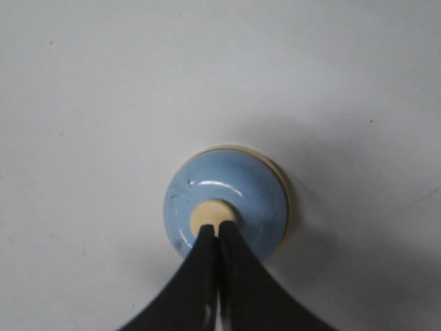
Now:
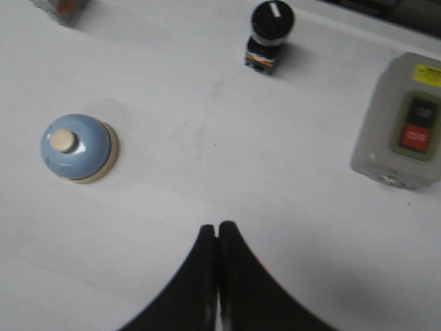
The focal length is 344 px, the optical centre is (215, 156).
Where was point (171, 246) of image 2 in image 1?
out of view
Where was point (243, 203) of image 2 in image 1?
out of view
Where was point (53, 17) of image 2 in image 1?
out of view
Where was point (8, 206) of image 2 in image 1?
[99, 272]
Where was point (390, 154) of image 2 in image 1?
out of view
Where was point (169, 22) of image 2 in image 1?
out of view
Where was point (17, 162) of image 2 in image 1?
[117, 202]
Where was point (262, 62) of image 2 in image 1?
out of view
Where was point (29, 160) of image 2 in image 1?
[137, 202]
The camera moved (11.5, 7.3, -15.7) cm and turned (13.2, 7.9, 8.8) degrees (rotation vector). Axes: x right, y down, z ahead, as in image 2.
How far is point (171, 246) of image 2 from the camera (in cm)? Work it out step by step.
Same point in image 1: out of view, so can't triangulate
Depth by eye ≈ 31.2 cm
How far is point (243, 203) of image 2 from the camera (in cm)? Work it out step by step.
Same point in image 1: out of view, so can't triangulate
Depth by eye ≈ 31.8 cm
